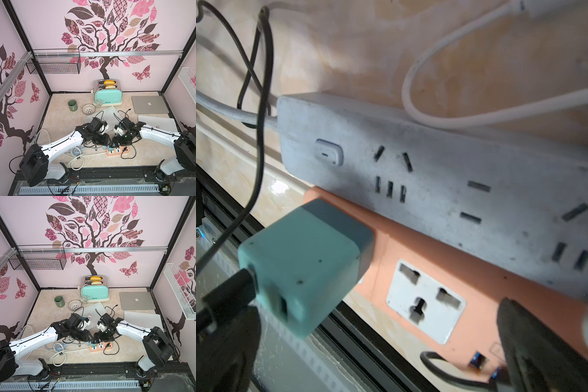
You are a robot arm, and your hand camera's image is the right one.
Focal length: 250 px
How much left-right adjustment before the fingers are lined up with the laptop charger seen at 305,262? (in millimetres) 30 mm left.
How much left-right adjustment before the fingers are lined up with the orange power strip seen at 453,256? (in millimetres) 33 mm right.
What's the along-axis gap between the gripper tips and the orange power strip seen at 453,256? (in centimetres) 2.3 cm.
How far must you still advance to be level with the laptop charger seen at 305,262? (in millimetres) 13 mm.
